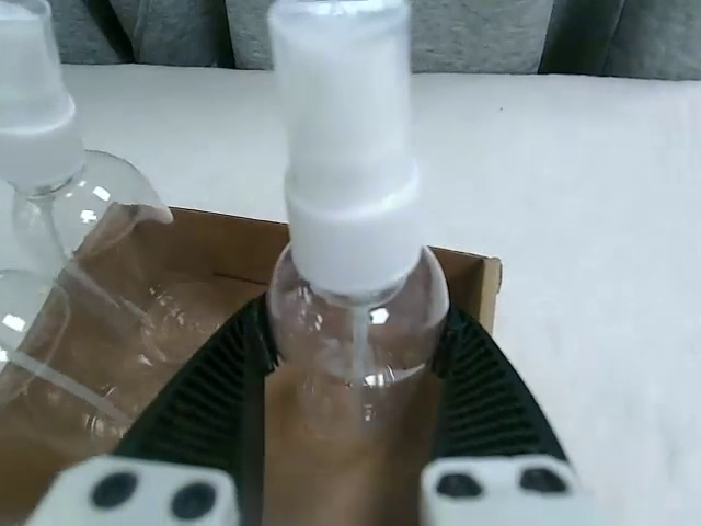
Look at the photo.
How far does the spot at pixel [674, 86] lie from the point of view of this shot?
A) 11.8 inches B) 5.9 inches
A
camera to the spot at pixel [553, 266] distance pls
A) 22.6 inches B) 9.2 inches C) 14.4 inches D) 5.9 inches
B
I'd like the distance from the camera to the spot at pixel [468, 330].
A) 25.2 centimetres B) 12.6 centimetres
B
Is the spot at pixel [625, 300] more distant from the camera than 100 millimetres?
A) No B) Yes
B
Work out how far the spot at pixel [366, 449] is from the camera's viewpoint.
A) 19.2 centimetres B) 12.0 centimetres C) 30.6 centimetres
A
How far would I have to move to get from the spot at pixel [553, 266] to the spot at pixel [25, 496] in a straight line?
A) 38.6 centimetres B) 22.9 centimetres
B
